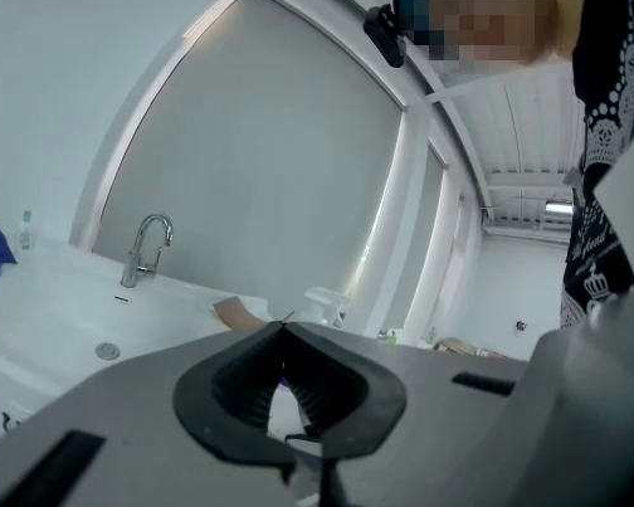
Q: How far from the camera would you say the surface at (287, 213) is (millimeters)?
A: 955 millimeters
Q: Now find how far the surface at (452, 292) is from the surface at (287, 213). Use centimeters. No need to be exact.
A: 262 centimeters
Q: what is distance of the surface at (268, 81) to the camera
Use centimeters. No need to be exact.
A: 73 centimeters
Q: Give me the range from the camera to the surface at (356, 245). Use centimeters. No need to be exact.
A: 133 centimeters
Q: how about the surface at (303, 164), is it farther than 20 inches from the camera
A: yes
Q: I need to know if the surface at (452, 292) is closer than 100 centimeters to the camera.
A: no
